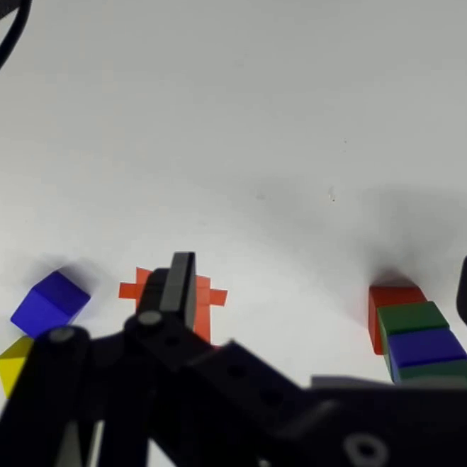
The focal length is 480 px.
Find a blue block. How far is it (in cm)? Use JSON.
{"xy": [47, 310], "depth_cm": 49.4}
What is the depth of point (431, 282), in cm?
48.5
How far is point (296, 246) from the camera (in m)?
0.495
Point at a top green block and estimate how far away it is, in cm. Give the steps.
Location: (416, 317)
Edges: (380, 323), (440, 312)
Size in pixels = √((440 − 380)² + (323 − 312)²) = 61 px
Real size ≈ 5.1 cm
Distance from the camera = focal length × real size / size in pixels = 480 × 5.1 / 61 = 40.1 cm
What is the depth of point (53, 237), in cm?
53.0
